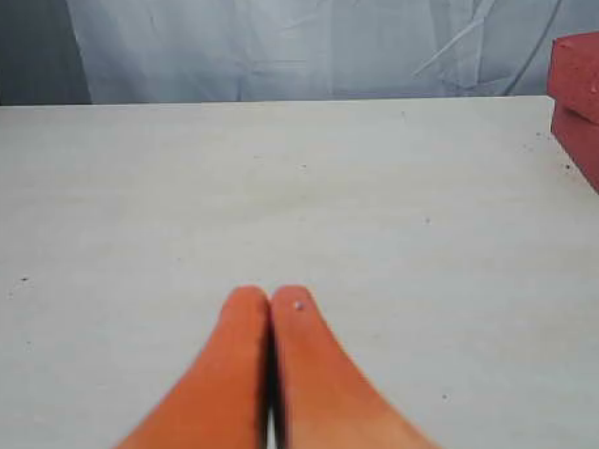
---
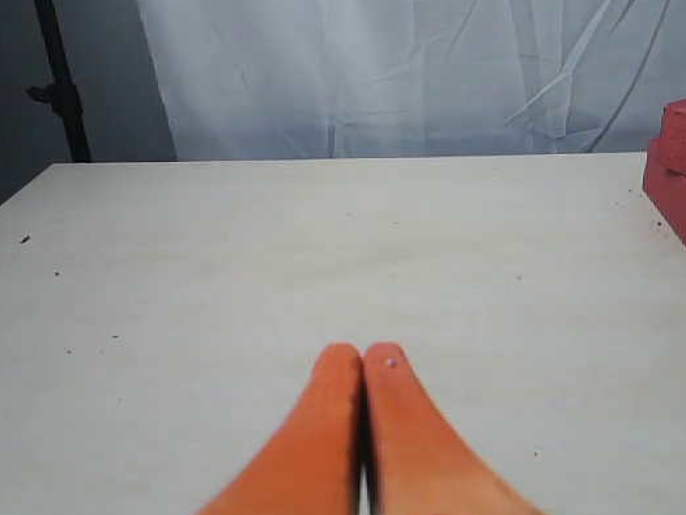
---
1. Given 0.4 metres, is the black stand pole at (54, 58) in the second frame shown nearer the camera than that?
No
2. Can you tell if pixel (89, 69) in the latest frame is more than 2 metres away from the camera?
No
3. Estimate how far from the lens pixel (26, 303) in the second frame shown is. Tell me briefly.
Estimated at 0.492 metres.
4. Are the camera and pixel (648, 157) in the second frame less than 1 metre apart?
Yes
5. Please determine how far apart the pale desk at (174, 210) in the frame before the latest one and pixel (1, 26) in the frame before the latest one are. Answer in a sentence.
That's roughly 0.370 metres.
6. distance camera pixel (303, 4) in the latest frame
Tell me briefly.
Depth: 0.655 metres.
